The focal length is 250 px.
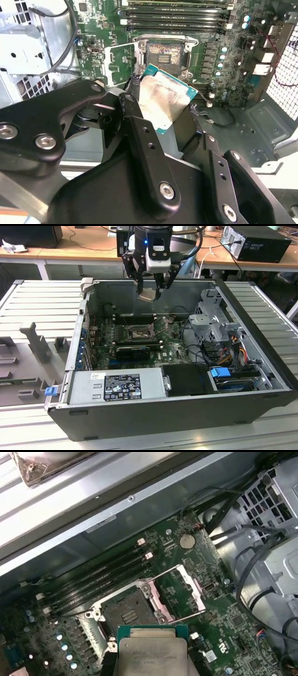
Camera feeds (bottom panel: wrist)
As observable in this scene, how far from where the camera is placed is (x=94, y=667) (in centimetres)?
31.5

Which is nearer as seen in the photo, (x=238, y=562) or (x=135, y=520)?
(x=135, y=520)

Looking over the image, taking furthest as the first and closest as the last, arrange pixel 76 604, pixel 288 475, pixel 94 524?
1. pixel 76 604
2. pixel 288 475
3. pixel 94 524

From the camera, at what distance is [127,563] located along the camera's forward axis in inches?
12.89

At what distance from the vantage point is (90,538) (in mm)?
246

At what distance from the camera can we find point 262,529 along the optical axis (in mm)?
318

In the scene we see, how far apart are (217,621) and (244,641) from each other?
44 mm

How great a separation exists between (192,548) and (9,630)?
0.27m

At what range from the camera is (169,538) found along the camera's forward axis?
33.4 centimetres

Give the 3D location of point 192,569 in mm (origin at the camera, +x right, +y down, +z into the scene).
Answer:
(57, 7, 331)

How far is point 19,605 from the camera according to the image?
0.32m

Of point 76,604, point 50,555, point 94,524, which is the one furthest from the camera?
point 76,604

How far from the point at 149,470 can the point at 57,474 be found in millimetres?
230

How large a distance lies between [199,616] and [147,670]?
0.19 metres

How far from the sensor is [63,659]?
0.32 meters

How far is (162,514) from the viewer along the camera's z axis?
0.31 m

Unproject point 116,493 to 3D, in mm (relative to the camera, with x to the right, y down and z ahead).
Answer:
(-24, -52, 184)

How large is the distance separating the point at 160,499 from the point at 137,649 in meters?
0.13

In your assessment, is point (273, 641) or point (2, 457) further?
point (2, 457)

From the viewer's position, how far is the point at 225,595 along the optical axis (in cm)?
32.9

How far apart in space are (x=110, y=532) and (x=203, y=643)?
184 millimetres

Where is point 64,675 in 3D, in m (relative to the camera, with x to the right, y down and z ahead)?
(-0.110, 0.145, 0.314)
